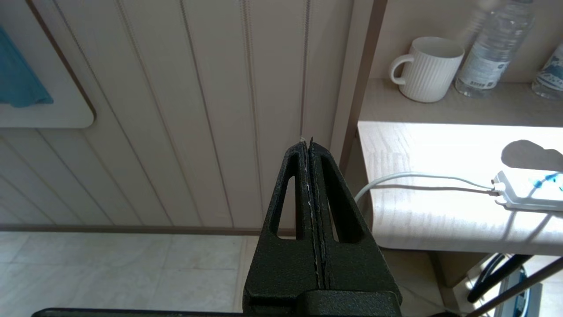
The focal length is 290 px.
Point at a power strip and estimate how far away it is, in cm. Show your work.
Position in the image: (528, 188)
Endpoints: (527, 209), (529, 169)
Span in pixels = √((529 - 527)² + (209 - 169)²) = 40 px
True span ≈ 5.4 cm
Depth = focal length × true span / span in pixels = 290 × 5.4 / 40 = 39.1 cm
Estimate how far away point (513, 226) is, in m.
0.363
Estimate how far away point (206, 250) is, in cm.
105.7
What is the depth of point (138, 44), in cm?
57.6
